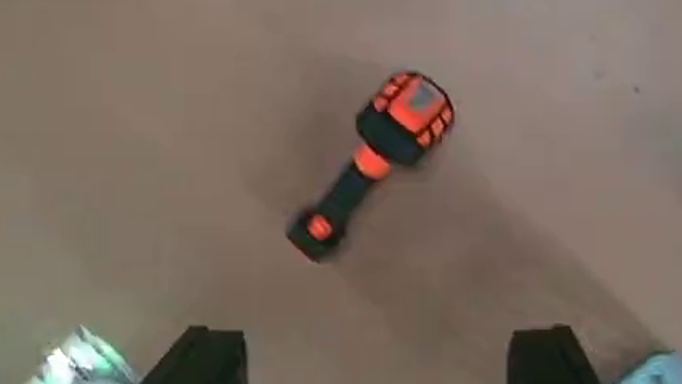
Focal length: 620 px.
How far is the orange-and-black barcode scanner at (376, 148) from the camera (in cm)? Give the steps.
Physical size ≈ 19.8 cm
Edges: (290, 237), (438, 86)
Apparent size = √((438 − 290)² + (237 − 86)²) = 211 px
Depth = focal length × physical size ÷ apparent size = 620 × 19.8 ÷ 211 = 58.2 cm
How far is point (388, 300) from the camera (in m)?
0.651
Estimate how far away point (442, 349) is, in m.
0.652
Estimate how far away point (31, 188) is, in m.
0.679
